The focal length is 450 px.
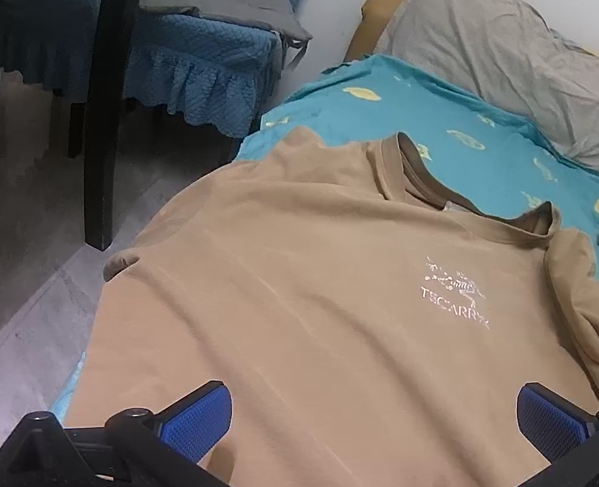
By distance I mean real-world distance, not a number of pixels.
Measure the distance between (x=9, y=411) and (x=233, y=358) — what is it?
0.543m

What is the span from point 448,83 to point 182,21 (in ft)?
1.903

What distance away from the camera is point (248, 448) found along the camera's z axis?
0.651 feet

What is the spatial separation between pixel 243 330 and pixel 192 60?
2.517ft

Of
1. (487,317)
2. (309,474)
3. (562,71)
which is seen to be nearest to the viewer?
(309,474)

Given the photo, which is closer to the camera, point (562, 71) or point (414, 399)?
point (414, 399)

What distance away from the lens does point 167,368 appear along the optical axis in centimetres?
22.7

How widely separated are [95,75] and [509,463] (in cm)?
75.1

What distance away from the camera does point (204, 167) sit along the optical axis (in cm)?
117.4

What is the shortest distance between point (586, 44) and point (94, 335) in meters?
1.288

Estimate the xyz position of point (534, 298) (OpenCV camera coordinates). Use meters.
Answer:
(0.205, 0.046, 0.349)

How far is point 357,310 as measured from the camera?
0.292m

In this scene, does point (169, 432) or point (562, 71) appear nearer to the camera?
point (169, 432)

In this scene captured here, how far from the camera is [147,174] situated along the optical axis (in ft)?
3.554

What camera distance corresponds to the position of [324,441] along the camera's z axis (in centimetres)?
20.8

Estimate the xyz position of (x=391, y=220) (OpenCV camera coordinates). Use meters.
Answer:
(0.081, -0.021, 0.392)

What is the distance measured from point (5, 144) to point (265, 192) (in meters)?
1.060

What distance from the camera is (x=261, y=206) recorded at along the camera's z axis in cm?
36.4

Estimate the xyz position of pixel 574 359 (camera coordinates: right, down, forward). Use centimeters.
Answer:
(22.3, 9.4, 30.5)

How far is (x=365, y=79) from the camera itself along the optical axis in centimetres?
82.9

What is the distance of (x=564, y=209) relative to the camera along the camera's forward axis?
0.628m

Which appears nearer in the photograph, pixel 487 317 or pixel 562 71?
pixel 487 317

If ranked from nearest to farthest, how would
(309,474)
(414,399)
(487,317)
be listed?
(309,474) < (414,399) < (487,317)
